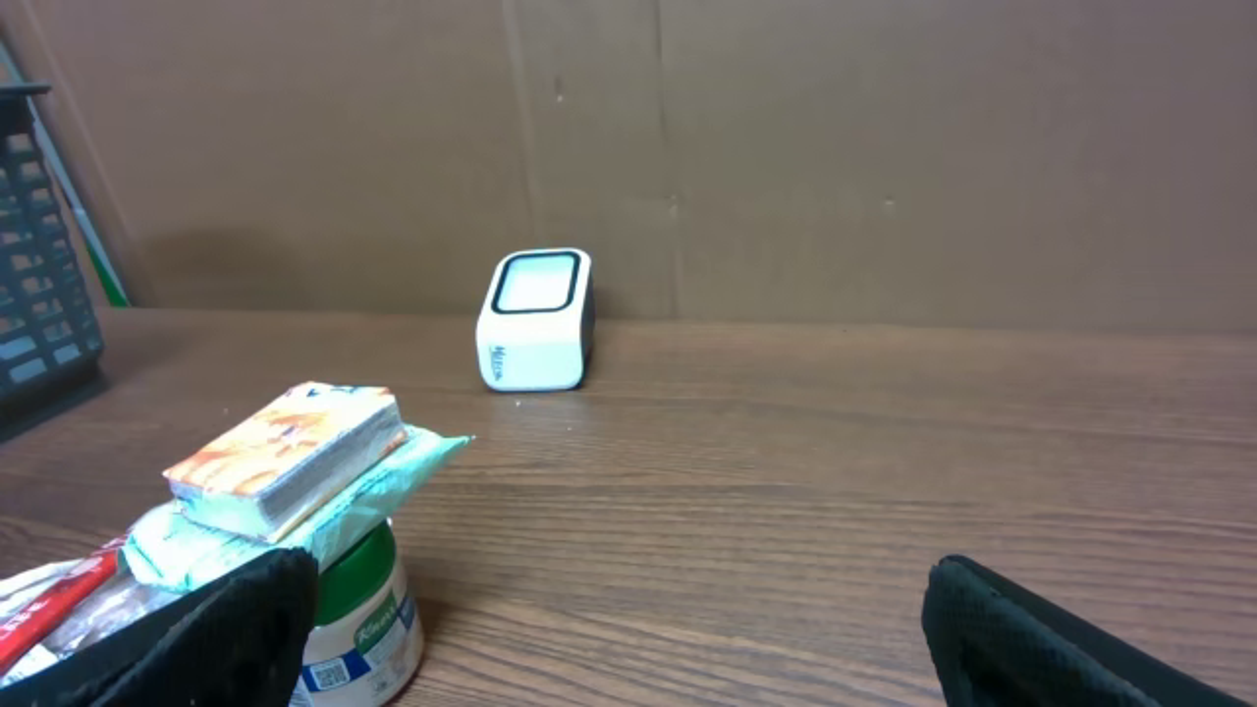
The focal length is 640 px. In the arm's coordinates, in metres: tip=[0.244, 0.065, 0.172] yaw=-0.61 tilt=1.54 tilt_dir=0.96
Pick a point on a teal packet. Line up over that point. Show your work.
Teal packet: pixel (181, 552)
Spot straight below the gripper: below the image
Error right in the image ≈ -0.170 m
Error up in the image ≈ 0.106 m
Image right, in the arm's axes = (cos(yaw), sin(yaw)) = (cos(-0.61), sin(-0.61)) = (0.820, -0.573)
Image up, in the arm's axes = (-sin(yaw), cos(yaw)) = (0.573, 0.820)
Move = error right × image right + error up × image up = -0.170 × (0.820, -0.573) + 0.106 × (0.573, 0.820) = (-0.079, 0.184) m
Goal = tip + move = (0.244, 0.065) + (-0.079, 0.184) = (0.165, 0.249) m
Distance to move = √((-0.079)² + 0.184²) = 0.200 m
Lined up before moving (within 0.02 m)? 0.200 ≥ 0.02, so no
